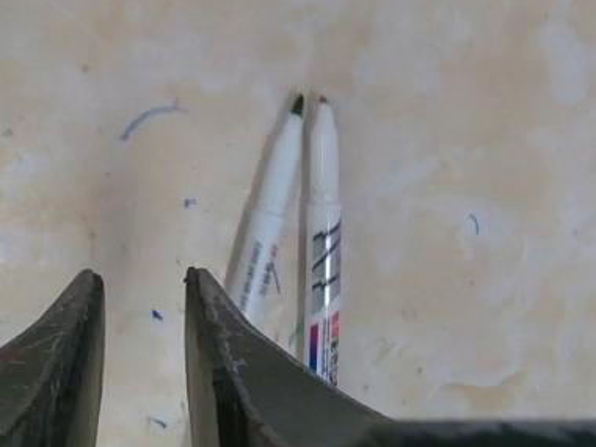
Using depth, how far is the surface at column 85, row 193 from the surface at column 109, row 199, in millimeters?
7 mm
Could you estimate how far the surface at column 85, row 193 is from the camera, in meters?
0.19 m
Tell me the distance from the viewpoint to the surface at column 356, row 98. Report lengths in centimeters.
21 cm
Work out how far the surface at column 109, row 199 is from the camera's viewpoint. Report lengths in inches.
8 in
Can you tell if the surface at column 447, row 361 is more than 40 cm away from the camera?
nope
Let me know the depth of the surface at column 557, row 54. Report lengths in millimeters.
227 mm
